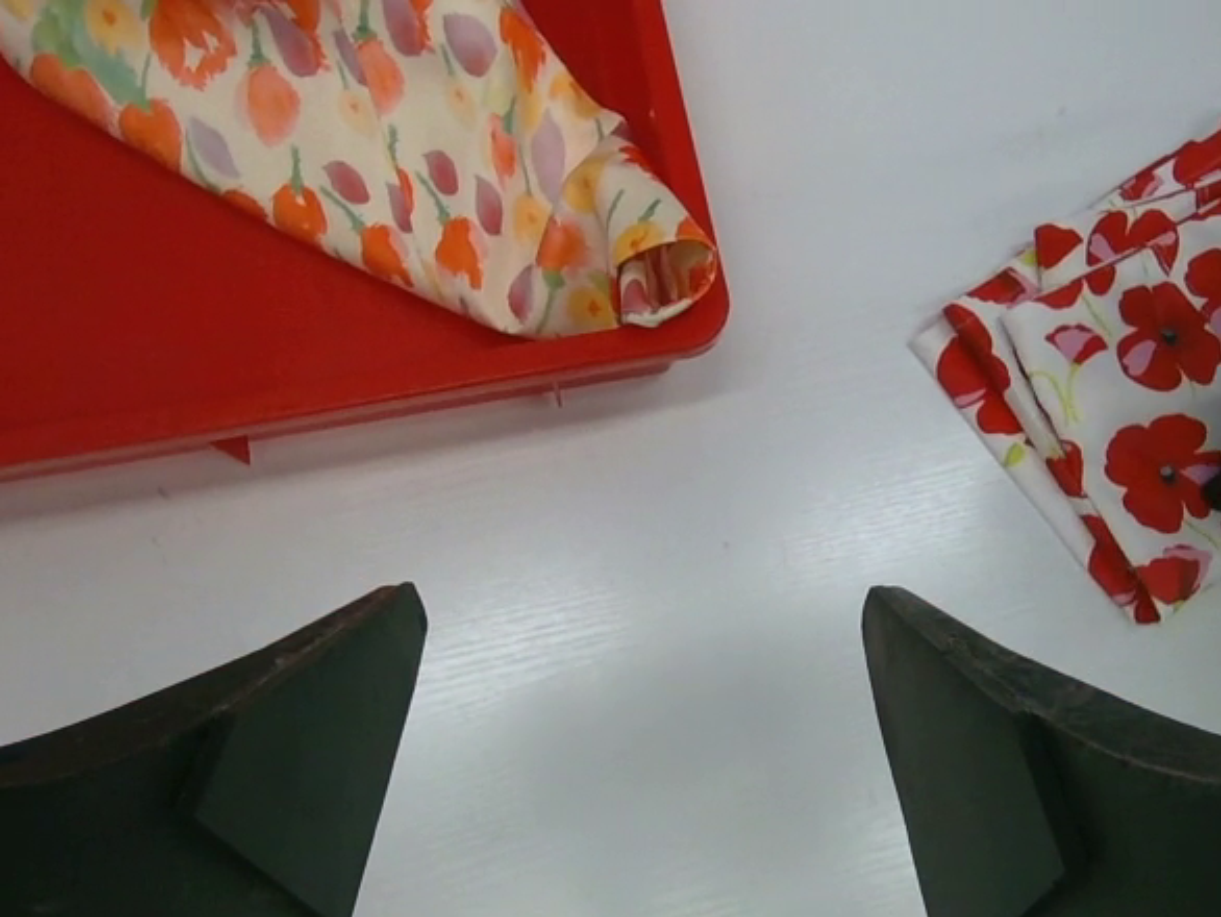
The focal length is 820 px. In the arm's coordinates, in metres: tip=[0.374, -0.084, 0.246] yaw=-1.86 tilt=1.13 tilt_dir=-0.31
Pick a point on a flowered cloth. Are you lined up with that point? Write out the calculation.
Flowered cloth: pixel (413, 136)
Where the gripper would land if lowered straight down: (631, 665)
Error right in the image: about -0.102 m
Error up in the image: about 0.233 m
Image right, in the arm's axes = (cos(yaw), sin(yaw)) = (cos(-1.86), sin(-1.86)) = (-0.285, -0.958)
Image up, in the arm's axes = (-sin(yaw), cos(yaw)) = (0.958, -0.285)
Move = error right * image right + error up * image up = -0.102 * (-0.285, -0.958) + 0.233 * (0.958, -0.285) = (0.252, 0.031) m
Goal = tip + move = (0.374, -0.084) + (0.252, 0.031) = (0.626, -0.053) m
Distance to move = sqrt(0.252^2 + 0.031^2) = 0.254 m
Lined up (within 0.02 m)? 0.254 >= 0.02, so no
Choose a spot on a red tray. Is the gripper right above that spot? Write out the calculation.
Red tray: pixel (155, 342)
Where the gripper would land if lowered straight down: (631, 665)
Error right in the image: about -0.228 m
Error up in the image: about 0.149 m
Image right, in the arm's axes = (cos(yaw), sin(yaw)) = (cos(-1.86), sin(-1.86)) = (-0.285, -0.958)
Image up, in the arm's axes = (-sin(yaw), cos(yaw)) = (0.958, -0.285)
Move = error right * image right + error up * image up = -0.228 * (-0.285, -0.958) + 0.149 * (0.958, -0.285) = (0.208, 0.176) m
Goal = tip + move = (0.374, -0.084) + (0.208, 0.176) = (0.582, 0.092) m
Distance to move = sqrt(0.208^2 + 0.176^2) = 0.272 m
Lined up (within 0.02 m)? 0.272 >= 0.02, so no
